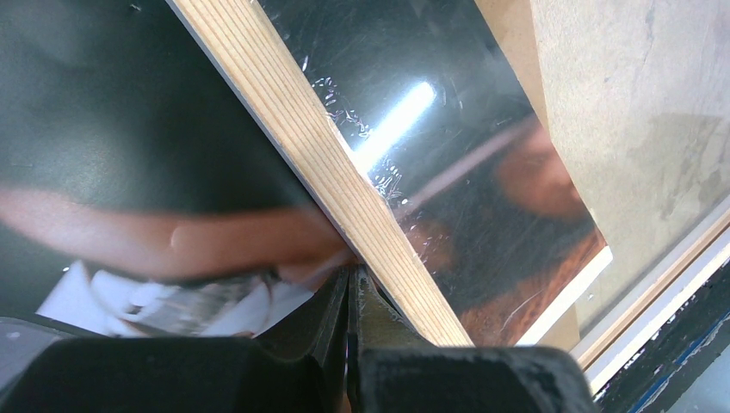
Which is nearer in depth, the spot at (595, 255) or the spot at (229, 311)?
The spot at (229, 311).
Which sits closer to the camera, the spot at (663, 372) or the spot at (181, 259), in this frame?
The spot at (181, 259).
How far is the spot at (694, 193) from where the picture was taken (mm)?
255 millimetres.
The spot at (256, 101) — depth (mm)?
110 millimetres.
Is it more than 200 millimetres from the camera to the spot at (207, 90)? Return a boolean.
False
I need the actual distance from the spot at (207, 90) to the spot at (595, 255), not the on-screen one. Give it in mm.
222 millimetres.
